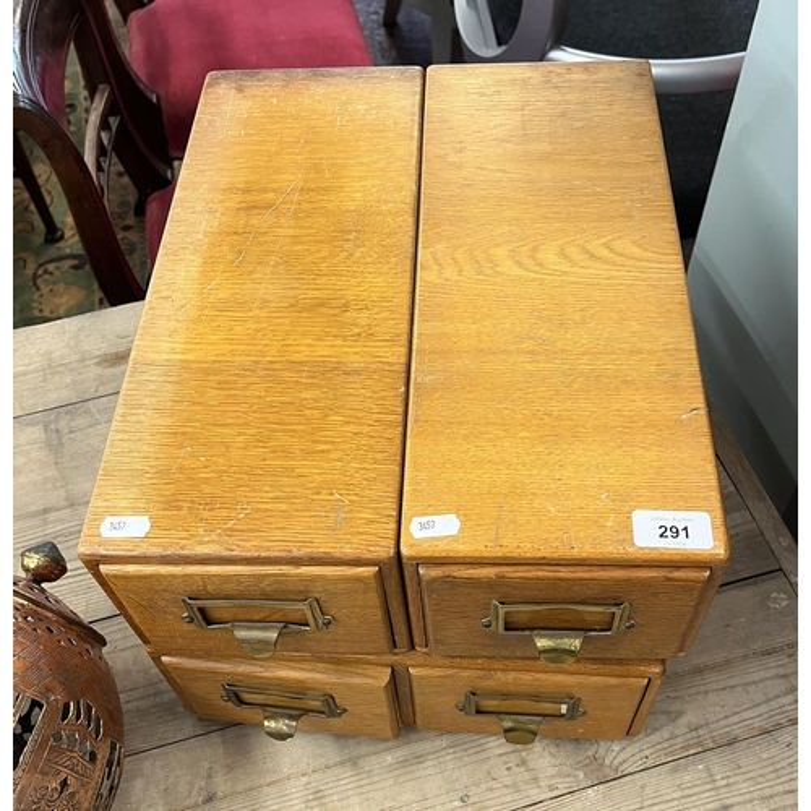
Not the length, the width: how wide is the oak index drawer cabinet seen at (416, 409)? around 344 millimeters
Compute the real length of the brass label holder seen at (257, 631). around 84 millimeters
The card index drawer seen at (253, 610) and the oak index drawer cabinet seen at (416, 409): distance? around 146 millimeters
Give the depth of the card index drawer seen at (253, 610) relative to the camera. around 727 millimeters
